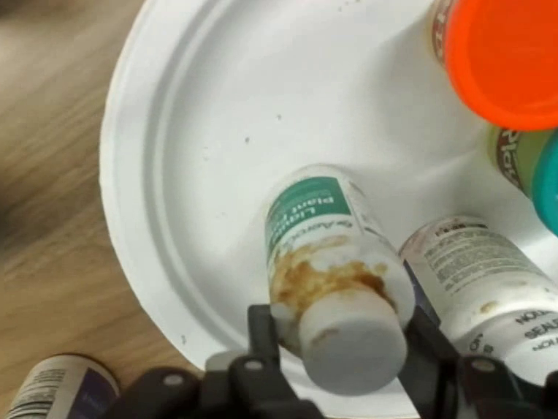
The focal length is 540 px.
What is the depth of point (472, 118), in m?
0.20
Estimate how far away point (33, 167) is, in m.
0.22
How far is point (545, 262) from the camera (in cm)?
22.6
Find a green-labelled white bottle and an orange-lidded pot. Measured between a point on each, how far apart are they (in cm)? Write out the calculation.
Green-labelled white bottle: at (317, 240), depth: about 15.7 cm
Orange-lidded pot: at (552, 58), depth: about 14.4 cm
Gap across the image: about 7.8 cm
Depth gap = 15.7 - 14.4 = 1.3 cm
Straight-line distance = sqrt(gap across the image^2 + depth gap^2) = sqrt(7.8^2 + 1.3^2) = 7.9 cm
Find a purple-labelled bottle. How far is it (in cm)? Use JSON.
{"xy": [44, 417], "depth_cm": 21.8}
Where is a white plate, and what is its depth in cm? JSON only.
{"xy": [208, 146], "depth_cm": 20.5}
